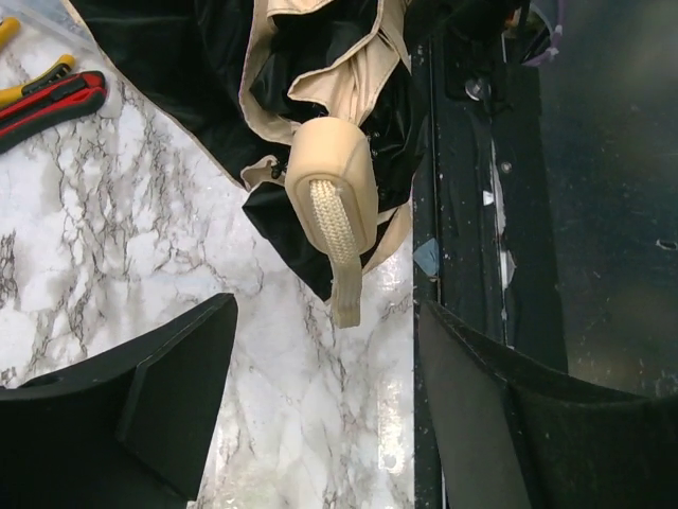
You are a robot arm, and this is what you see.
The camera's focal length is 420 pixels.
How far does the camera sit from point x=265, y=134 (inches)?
approximately 6.8 in

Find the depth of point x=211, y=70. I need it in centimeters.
approximately 18.0 cm

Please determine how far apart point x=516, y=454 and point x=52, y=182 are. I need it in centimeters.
approximately 45.9 cm

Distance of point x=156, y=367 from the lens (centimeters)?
approximately 8.6 cm

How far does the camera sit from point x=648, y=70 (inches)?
approximately 20.1 in

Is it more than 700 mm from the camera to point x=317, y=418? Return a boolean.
false

